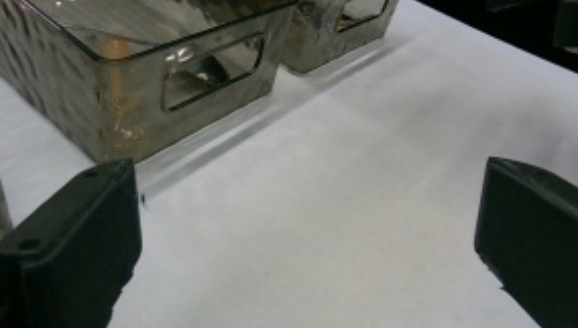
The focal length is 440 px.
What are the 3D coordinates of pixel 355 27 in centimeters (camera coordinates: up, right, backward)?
(12.1, 5.8, -39.0)

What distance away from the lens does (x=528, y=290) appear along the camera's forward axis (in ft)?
0.277

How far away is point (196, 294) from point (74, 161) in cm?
10.8

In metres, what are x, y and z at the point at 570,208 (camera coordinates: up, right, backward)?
(-0.007, 0.046, -0.074)

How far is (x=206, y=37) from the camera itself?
237 millimetres

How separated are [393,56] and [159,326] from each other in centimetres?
34.0

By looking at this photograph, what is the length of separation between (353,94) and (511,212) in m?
0.290

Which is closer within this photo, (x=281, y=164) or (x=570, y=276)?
(x=570, y=276)

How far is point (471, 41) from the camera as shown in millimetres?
508

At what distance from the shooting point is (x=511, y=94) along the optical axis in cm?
43.8

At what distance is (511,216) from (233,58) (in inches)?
10.25

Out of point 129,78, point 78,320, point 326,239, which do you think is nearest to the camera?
point 78,320

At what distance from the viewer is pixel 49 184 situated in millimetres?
233

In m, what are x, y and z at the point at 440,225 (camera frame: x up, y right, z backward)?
(-0.038, 0.095, -0.282)

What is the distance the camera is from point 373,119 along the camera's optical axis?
35.1cm

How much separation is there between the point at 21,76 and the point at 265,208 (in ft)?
0.553

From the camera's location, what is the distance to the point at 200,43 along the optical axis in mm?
236

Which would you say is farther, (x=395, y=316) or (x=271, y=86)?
(x=271, y=86)

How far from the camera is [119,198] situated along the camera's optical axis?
8.6 cm

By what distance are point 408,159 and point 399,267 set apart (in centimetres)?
9.8

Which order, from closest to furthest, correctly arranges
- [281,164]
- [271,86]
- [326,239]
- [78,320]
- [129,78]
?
1. [78,320]
2. [129,78]
3. [326,239]
4. [281,164]
5. [271,86]

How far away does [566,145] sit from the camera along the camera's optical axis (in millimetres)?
390

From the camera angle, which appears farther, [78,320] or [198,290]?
[198,290]
